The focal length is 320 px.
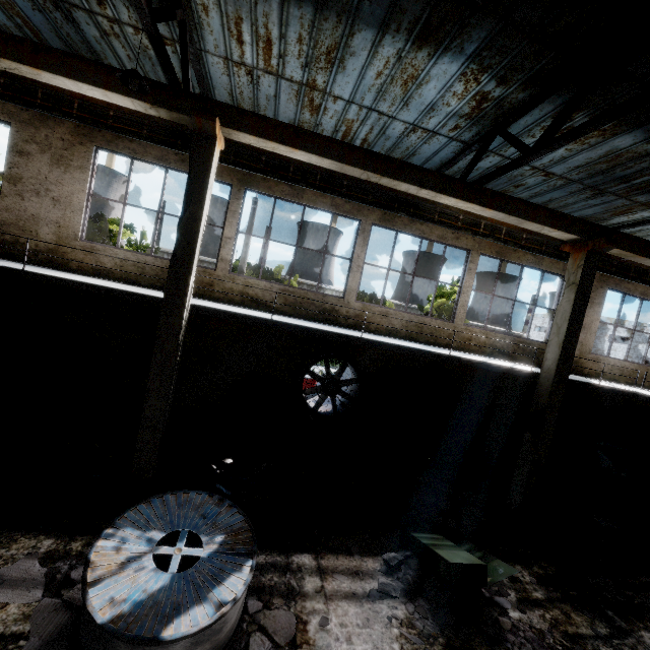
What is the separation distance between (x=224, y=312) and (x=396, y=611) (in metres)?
6.52

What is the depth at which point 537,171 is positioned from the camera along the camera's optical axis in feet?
29.8

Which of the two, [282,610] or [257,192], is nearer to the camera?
[282,610]

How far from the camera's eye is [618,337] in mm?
61562

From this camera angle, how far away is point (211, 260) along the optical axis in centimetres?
5175

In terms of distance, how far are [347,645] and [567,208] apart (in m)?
13.1

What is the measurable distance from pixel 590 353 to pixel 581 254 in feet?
20.0

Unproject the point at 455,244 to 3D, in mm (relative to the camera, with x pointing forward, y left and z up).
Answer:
(11203, -4499, 2783)

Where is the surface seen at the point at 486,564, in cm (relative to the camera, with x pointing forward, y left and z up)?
(609, -303, -448)

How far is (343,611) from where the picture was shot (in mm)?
5121

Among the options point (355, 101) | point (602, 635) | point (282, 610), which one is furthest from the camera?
point (355, 101)

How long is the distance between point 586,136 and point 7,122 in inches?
566

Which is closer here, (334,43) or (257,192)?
(334,43)

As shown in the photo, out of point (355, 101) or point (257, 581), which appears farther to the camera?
point (355, 101)

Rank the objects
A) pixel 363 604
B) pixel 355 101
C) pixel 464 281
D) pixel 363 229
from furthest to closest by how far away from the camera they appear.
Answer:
pixel 464 281 → pixel 363 229 → pixel 355 101 → pixel 363 604

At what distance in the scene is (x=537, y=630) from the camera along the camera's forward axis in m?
5.55

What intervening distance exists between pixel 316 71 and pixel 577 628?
11.9m

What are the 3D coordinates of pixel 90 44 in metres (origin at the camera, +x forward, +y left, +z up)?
(7.70, 5.55, 6.66)

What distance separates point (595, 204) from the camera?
10250mm

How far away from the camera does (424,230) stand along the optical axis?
10945mm

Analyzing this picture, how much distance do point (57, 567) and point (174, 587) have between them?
2406 millimetres

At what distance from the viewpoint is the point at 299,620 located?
4.84 meters

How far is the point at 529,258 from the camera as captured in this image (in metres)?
11.8
